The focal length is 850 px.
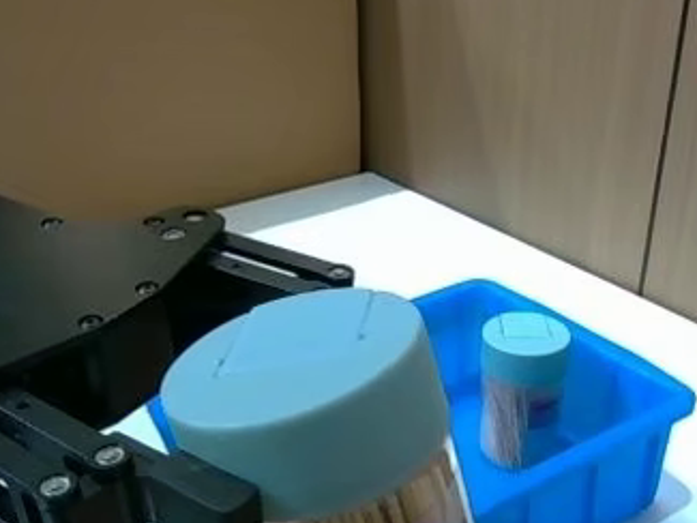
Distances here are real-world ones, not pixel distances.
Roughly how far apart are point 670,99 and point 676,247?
0.366ft

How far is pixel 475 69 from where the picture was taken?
78.4cm

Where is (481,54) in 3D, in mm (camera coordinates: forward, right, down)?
(772, 120, -184)

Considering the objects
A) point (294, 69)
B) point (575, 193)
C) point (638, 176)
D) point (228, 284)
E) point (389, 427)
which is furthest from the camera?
point (294, 69)

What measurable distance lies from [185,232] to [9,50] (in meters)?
0.576

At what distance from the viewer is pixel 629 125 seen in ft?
2.154

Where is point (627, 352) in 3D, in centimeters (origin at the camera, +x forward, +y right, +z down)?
(46.8, 15.8, 5.2)

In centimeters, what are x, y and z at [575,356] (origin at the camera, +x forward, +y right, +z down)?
(48.1, 13.2, 5.6)

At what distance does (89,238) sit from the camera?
20.1 centimetres

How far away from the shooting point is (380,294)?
162 mm

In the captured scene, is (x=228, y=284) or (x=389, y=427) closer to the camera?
(x=389, y=427)

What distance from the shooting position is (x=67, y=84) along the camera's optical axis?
74.3 centimetres

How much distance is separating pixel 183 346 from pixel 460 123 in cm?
65.7

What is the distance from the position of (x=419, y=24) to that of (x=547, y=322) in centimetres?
44.5

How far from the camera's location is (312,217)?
0.845m

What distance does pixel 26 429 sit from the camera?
0.149 metres

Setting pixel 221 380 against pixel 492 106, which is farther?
pixel 492 106

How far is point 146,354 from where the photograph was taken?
0.600ft

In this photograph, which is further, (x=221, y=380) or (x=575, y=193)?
(x=575, y=193)

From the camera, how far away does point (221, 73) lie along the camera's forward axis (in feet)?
2.699

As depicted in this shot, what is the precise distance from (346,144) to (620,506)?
58.4 cm

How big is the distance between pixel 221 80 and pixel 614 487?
557 mm

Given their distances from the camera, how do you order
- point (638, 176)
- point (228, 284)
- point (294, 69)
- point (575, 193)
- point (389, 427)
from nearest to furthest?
point (389, 427) → point (228, 284) → point (638, 176) → point (575, 193) → point (294, 69)
